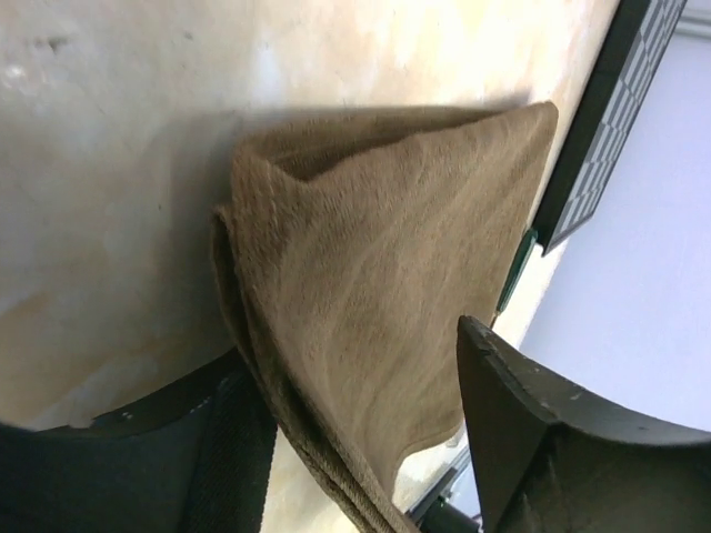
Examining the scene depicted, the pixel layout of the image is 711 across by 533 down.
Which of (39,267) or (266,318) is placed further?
(266,318)

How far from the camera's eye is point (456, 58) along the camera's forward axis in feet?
0.580

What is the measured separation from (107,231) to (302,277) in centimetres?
5.1

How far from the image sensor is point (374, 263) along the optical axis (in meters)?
0.167

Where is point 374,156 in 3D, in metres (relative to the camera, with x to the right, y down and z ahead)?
(0.006, -0.032, 0.137)

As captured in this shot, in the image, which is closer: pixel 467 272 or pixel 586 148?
pixel 467 272

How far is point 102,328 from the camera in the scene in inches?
3.85

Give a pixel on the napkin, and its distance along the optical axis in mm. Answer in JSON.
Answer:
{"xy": [370, 279], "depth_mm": 170}

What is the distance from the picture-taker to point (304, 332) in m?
0.143

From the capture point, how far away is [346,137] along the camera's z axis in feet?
0.444

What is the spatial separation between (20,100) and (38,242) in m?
0.023

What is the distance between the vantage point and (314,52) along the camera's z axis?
4.54 inches

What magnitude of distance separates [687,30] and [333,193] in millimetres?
869

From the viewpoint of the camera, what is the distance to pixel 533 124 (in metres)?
0.238

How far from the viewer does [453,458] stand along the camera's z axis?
0.633 metres

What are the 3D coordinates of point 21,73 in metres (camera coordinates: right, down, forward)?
(-0.047, -0.027, 0.069)

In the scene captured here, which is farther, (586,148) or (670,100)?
(670,100)
